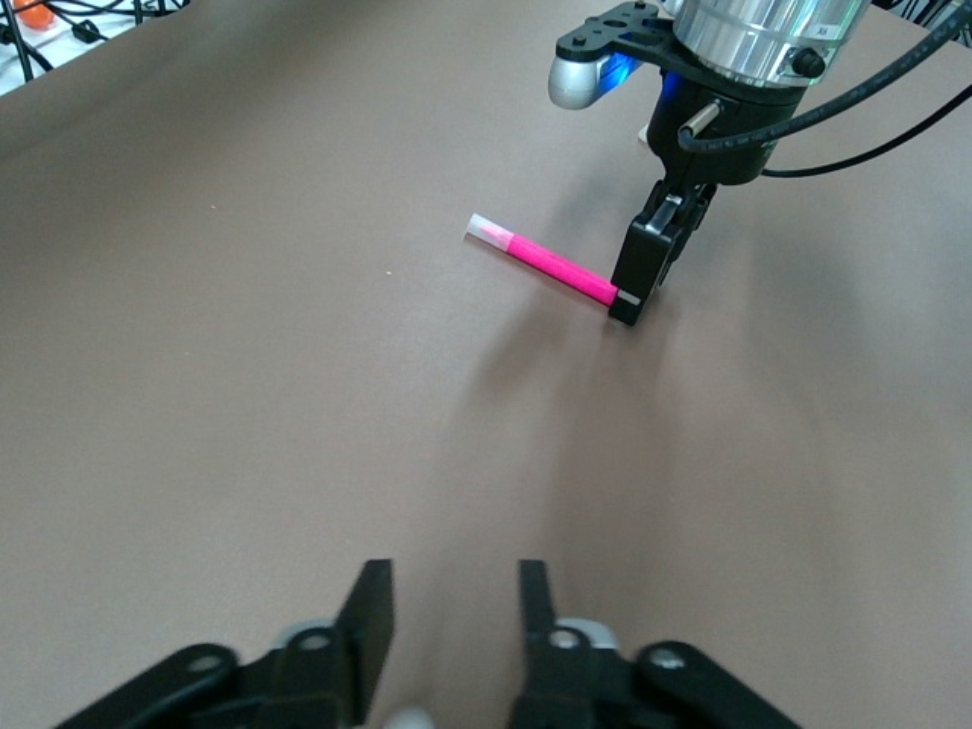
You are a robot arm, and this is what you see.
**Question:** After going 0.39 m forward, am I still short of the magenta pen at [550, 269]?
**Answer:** No

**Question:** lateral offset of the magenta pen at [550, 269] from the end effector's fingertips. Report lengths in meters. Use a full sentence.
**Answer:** The TCP must translate sideways to align with the magenta pen at [550, 269], by 0.055 m to the right.

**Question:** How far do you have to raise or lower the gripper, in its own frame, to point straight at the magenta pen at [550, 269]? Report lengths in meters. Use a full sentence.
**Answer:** The up/down move of the end effector in its own frame that lines it up with the magenta pen at [550, 269] is 0.114 m up.

